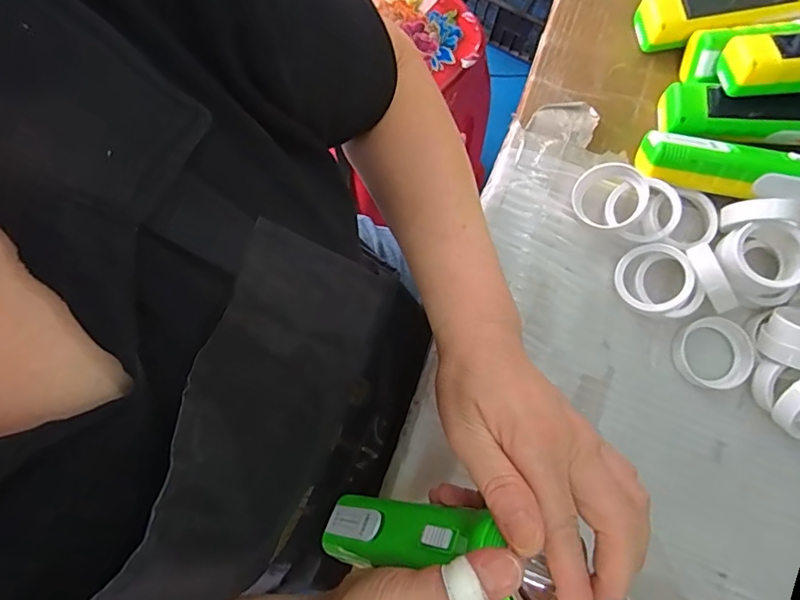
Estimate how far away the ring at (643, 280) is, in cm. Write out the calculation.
Opposite edges: (613, 282), (699, 283)
Actual span ≈ 6.4 cm
Span in the image = √((699 - 613)² + (283 - 282)²) = 86 px
Focal length ≈ 490 px
Depth = focal length · actual span / span in the image = 490 · 6.4 / 86 = 36.5 cm
